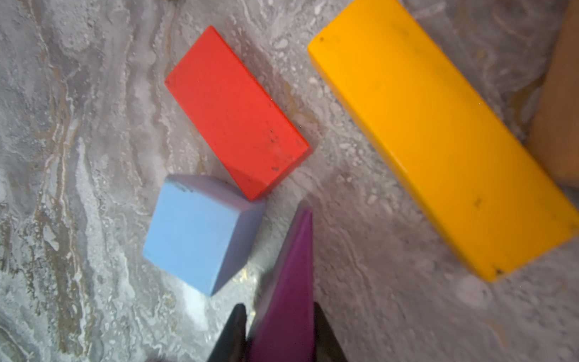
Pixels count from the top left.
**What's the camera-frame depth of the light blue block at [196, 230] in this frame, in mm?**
77 millimetres

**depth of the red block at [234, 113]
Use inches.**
3.5 inches

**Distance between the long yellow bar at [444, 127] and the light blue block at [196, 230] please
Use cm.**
8.3 centimetres

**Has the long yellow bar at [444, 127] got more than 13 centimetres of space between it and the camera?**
no

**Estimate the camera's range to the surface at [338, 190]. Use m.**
0.097 metres

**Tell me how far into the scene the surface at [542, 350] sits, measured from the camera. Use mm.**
85 millimetres

